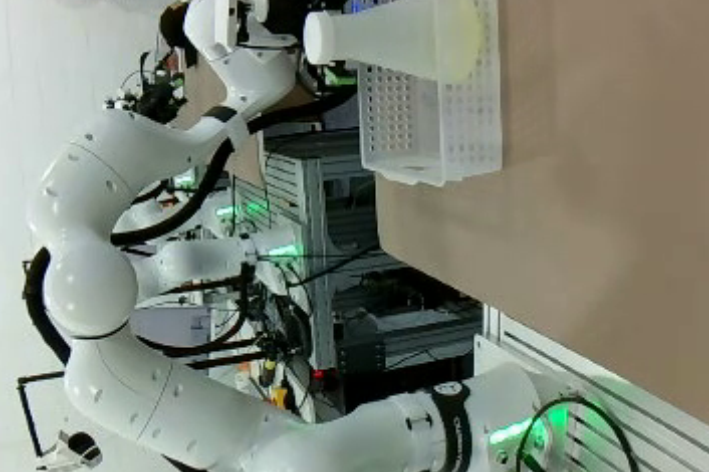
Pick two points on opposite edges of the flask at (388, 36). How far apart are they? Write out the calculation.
True size ≈ 17.9 cm
Endpoints: (304, 36), (485, 36)
Apparent size = 485 − 304 = 181 px
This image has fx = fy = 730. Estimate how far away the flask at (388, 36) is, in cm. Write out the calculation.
Depth = focal length × true size / apparent size = 730 × 17.9 / 181 = 72.2 cm
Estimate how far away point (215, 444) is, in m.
0.83
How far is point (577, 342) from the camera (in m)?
0.64
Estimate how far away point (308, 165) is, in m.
1.95
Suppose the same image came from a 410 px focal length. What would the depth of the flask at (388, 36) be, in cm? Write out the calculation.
Depth = focal length × true size / apparent size = 410 × 17.9 / 181 = 40.5 cm
